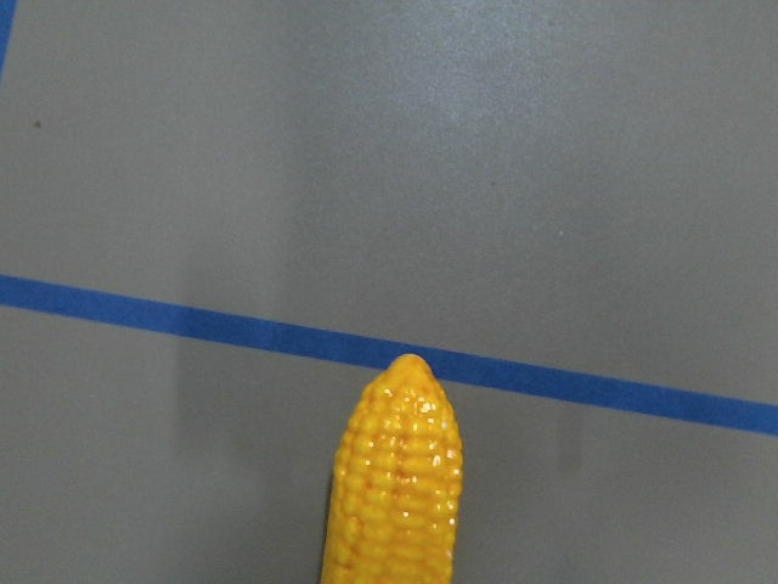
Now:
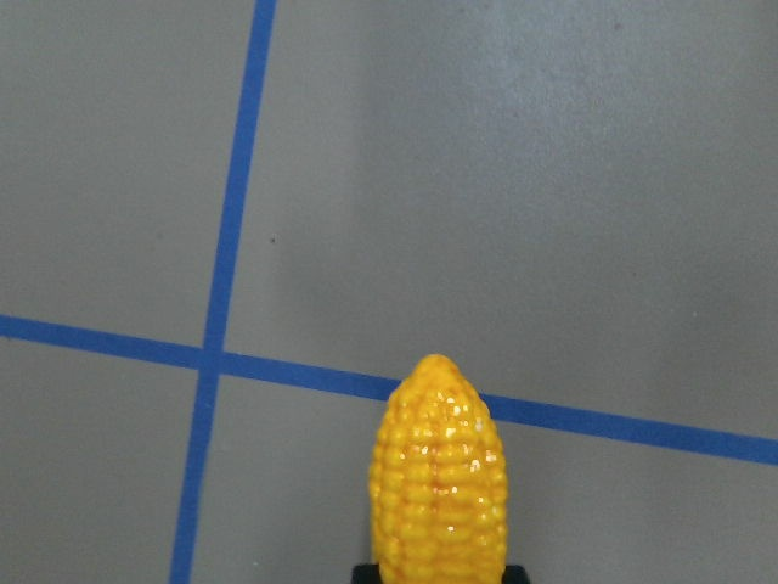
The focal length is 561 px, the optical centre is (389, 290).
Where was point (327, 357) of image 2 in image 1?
[107, 278]
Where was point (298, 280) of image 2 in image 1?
[71, 178]
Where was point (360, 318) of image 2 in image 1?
[152, 229]
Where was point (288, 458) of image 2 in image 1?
[52, 410]
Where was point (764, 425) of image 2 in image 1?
[633, 366]
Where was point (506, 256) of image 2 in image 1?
[340, 155]
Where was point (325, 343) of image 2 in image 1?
[104, 261]
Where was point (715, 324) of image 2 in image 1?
[583, 246]
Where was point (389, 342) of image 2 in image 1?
[189, 261]
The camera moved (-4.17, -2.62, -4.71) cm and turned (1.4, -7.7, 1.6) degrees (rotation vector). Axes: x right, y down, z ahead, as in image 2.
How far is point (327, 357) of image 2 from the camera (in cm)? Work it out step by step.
Match in image 1: (107, 278)
Lens distortion: small
Without the rotation = (107, 278) rotated by (-1.4, 7.7, -1.6) degrees = (196, 298)
Parallax in x = 196 - 327 = -131 px
Pixels from centre = 196 - 389 = -193 px
Depth = (focal length * move right - pixels from centre * move ahead) / parallax = (561 * (-4.17) - (-193) * (-4.71)) / (-131) = (-2339.37 - 909.03) / (-131) = -3248.4 / (-131) = 24.8 cm
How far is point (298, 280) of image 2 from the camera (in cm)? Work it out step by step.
Match in image 1: (71, 178)
Lens distortion: small
Without the rotation = (71, 178) rotated by (-1.4, 7.7, -1.6) degrees = (163, 206)
Parallax in x = 163 - 298 = -135 px
Pixels from centre = 163 - 389 = -226 px
Depth = (focal length * move right - pixels from centre * move ahead) / parallax = (561 * (-4.17) - (-226) * (-4.71)) / (-135) = (-2339.37 - 1064.46) / (-135) = -3403.83 / (-135) = 25.2 cm
